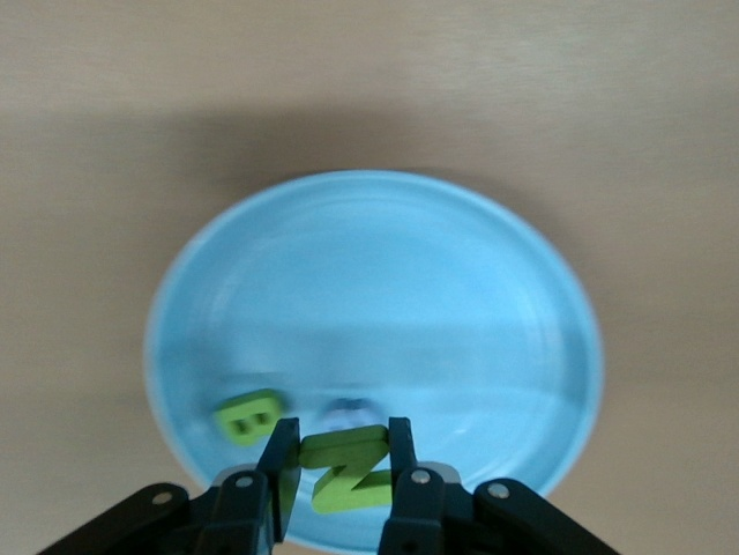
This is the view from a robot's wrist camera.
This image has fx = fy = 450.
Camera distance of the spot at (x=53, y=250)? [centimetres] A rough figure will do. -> Around 21 centimetres
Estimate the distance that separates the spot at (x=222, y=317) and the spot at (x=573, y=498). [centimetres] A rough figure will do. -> Around 21 centimetres
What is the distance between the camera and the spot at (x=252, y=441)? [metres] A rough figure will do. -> Around 0.23 metres
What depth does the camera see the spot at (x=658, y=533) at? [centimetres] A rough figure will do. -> Around 25 centimetres
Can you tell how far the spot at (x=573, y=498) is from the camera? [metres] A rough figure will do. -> Around 0.24 metres
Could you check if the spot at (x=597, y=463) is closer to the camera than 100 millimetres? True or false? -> False
